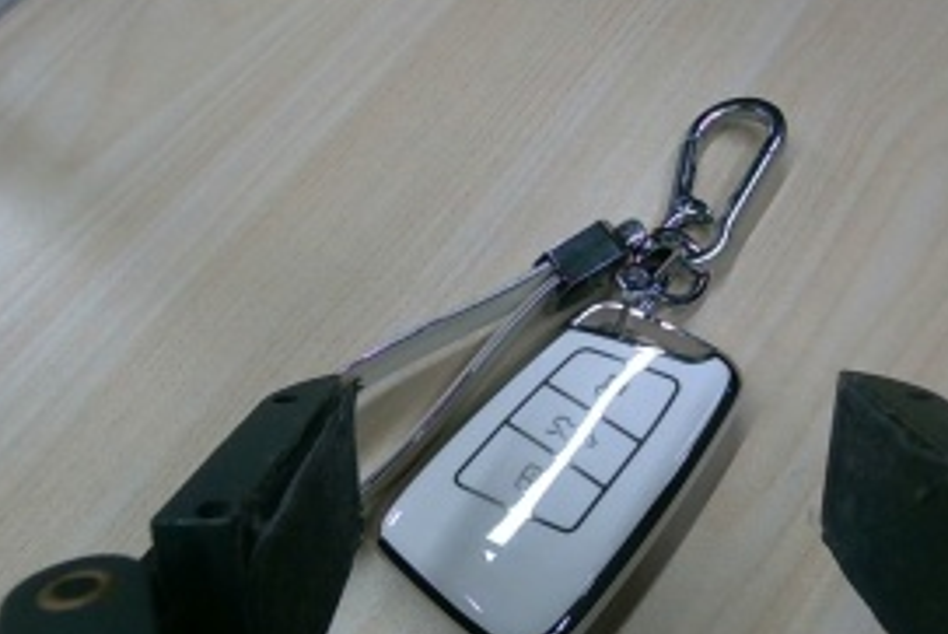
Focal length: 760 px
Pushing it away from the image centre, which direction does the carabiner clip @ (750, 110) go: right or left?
right
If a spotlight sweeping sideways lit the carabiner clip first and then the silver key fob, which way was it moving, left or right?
left
